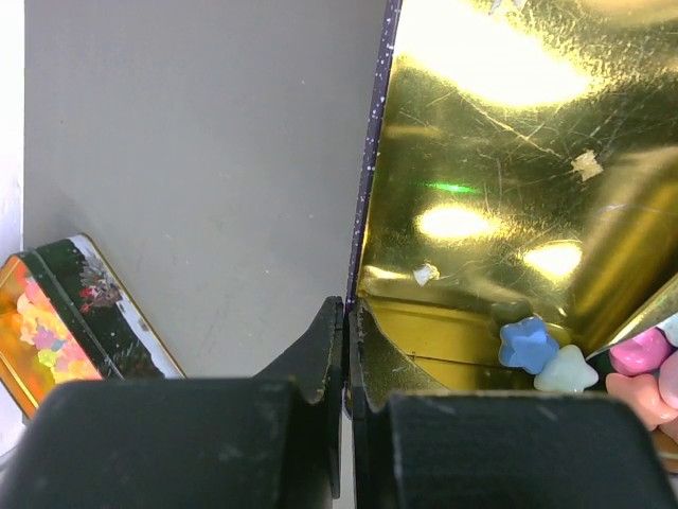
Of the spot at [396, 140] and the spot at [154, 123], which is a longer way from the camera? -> The spot at [154, 123].
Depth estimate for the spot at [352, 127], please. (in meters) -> 0.223 meters.
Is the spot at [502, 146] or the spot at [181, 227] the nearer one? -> The spot at [502, 146].
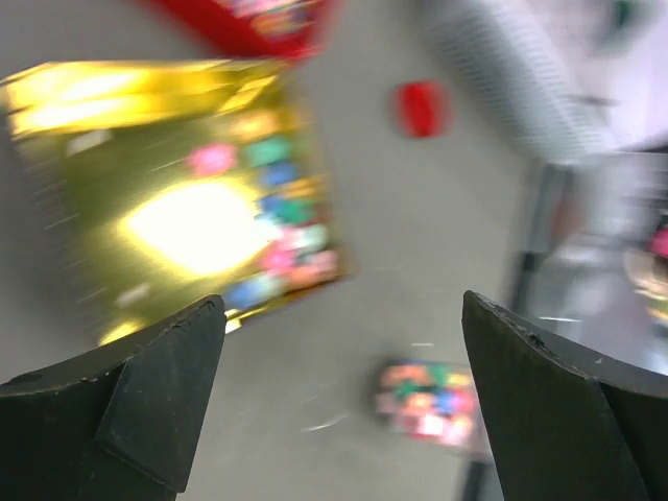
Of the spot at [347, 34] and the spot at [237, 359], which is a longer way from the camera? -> The spot at [347, 34].
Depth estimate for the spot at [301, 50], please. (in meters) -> 0.305 meters.
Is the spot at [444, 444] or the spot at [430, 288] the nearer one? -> The spot at [444, 444].
